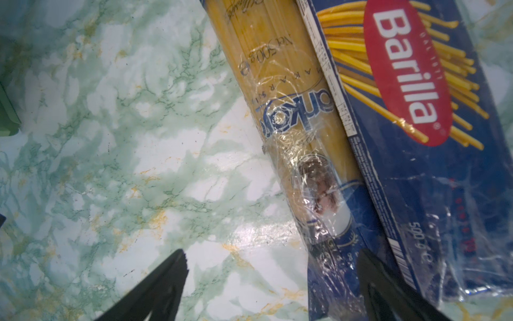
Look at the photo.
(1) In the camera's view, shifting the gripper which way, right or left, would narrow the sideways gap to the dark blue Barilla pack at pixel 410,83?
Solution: Right.
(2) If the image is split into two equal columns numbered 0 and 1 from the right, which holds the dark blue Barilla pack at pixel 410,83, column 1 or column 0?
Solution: Column 0.
